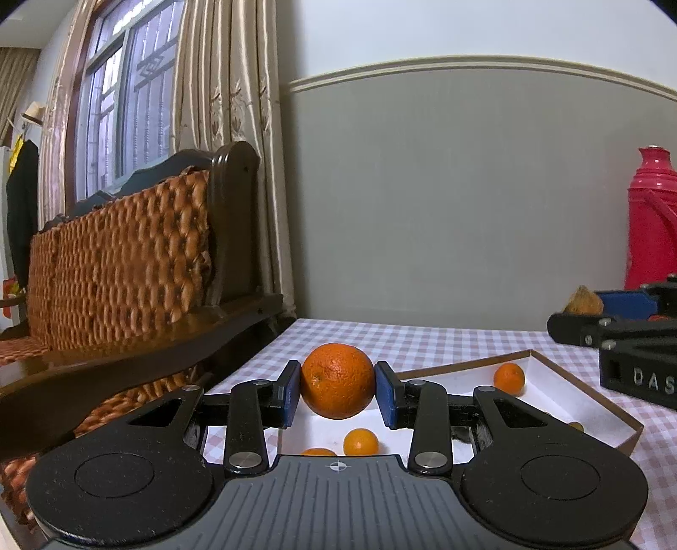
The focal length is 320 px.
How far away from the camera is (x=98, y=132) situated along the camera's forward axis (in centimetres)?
130.9

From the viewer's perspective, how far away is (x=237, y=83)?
60.3 centimetres

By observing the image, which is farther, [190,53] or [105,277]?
[105,277]

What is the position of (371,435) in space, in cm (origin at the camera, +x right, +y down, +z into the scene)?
(3.1, 13.2, 26.7)

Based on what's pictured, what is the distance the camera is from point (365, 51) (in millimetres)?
568

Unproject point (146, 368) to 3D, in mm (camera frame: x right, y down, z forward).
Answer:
(-242, 97, 338)

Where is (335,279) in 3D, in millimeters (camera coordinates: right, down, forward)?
(-7, -28, 704)

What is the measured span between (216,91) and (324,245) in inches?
18.50

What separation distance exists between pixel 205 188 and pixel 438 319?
54.8 cm

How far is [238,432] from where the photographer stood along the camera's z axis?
0.235 ft

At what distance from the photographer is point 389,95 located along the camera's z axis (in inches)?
22.12

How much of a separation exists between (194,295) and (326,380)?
0.503 metres

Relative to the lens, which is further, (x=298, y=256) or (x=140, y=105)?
(x=140, y=105)

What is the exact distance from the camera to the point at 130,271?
0.643 metres

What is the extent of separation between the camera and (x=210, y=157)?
60.6 cm

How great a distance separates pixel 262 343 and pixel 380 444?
1.308 ft

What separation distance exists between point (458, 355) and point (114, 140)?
1531mm

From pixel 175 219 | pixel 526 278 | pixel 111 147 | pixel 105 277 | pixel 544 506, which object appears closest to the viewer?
pixel 544 506

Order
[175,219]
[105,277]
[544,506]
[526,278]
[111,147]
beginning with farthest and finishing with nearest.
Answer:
[111,147], [105,277], [175,219], [526,278], [544,506]

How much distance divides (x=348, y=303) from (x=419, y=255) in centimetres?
19.0

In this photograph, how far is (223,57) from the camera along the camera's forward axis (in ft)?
1.911

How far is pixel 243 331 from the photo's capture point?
1.922ft

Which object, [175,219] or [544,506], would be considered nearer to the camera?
[544,506]
